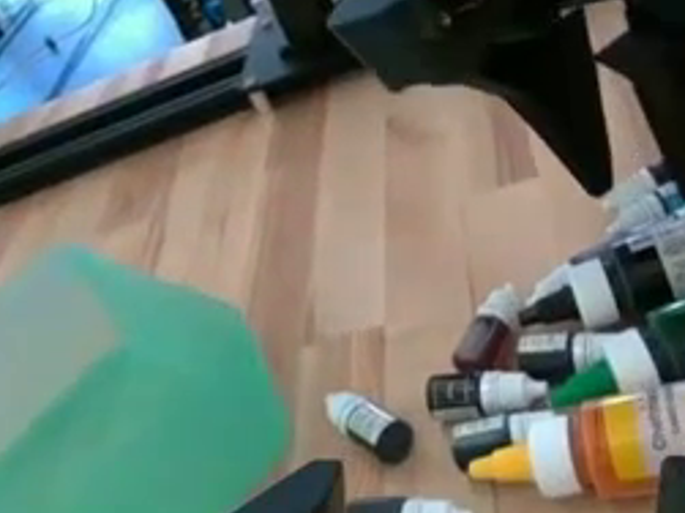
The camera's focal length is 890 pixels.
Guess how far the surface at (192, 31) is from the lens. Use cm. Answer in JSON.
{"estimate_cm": 250.4}
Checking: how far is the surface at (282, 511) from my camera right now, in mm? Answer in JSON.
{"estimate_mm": 87}
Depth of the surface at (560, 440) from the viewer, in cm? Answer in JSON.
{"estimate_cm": 29.0}
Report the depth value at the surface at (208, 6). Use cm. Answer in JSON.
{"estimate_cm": 244.6}
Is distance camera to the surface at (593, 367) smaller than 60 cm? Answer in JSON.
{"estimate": true}
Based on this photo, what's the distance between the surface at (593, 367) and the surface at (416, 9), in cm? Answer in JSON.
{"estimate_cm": 14.3}
